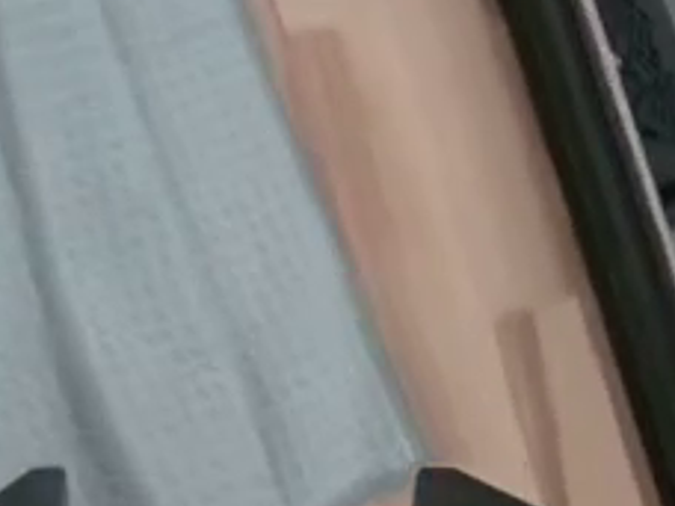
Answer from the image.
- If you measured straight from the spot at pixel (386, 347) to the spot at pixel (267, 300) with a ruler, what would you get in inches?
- Estimated: 1.8 inches.
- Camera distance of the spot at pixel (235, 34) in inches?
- It's about 13.3 inches away.
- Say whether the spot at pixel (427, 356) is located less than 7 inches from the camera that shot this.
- no
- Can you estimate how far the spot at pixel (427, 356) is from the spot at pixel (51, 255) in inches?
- The distance is about 5.3 inches.
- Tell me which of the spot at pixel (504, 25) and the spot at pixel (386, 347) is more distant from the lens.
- The farther one is the spot at pixel (504, 25).
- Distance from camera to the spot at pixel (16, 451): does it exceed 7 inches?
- yes
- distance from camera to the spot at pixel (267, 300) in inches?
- About 12.6 inches from the camera.
